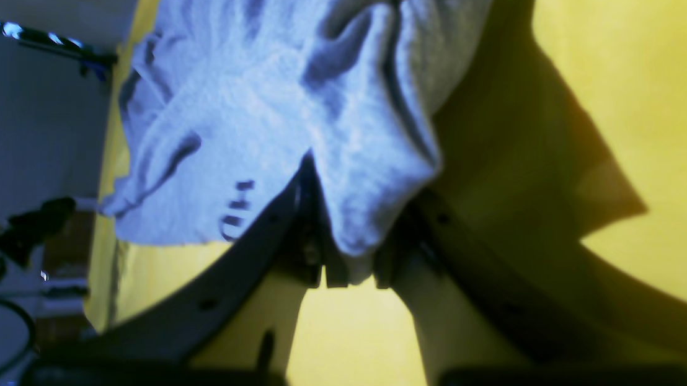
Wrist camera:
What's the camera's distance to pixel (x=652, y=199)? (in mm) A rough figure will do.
80 millimetres

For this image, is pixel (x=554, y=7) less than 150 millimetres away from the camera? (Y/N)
Y

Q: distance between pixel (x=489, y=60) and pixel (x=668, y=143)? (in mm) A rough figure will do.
59 millimetres

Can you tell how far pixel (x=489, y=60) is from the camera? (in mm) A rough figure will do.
118 millimetres

